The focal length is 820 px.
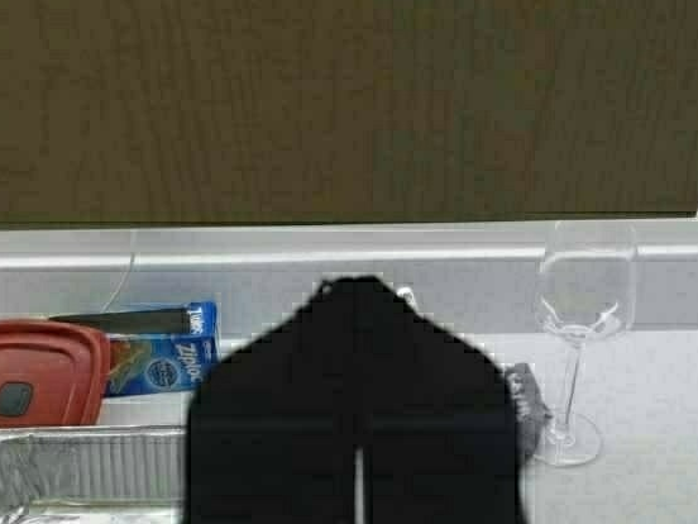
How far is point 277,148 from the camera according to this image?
36.5cm

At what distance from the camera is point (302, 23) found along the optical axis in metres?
0.34

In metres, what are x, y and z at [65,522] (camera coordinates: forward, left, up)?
(0.594, 0.203, -0.187)

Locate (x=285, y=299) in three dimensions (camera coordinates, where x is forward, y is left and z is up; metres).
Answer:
(0.754, 0.059, -0.034)

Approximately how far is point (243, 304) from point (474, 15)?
0.47 meters

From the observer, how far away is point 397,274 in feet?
2.42

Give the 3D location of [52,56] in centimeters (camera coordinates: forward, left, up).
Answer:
(35.0, 12.6, 8.8)

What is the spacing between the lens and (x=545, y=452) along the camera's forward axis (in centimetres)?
63.1

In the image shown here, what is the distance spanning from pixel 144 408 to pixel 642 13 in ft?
1.73

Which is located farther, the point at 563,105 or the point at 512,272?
the point at 512,272

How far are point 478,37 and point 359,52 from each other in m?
0.05

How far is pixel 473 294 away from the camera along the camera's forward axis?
748 millimetres

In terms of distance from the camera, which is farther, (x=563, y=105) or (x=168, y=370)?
(x=168, y=370)

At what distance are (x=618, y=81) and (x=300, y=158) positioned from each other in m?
0.14

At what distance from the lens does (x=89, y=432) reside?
604mm

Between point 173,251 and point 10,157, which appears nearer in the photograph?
point 10,157

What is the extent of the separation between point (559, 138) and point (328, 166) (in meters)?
0.10

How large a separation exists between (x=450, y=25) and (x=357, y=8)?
0.04 metres

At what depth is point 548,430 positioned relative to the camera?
2.082 ft

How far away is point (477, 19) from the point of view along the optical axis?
329mm

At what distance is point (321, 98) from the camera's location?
35.2 cm
